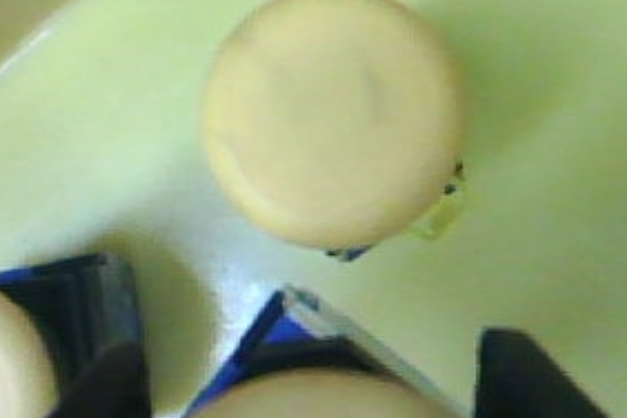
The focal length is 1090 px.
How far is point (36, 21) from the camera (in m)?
0.234
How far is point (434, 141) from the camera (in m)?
0.153
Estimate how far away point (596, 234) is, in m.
0.220
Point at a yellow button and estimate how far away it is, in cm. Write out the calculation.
Position in the image: (336, 105)
Edges: (205, 91), (460, 142)
Span in pixels = √((460 − 205)² + (142 − 91)²) = 260 px
Physical span ≈ 3.7 cm
Distance from the camera = focal length × physical span / span in pixels = 1090 × 3.7 / 260 = 15.5 cm
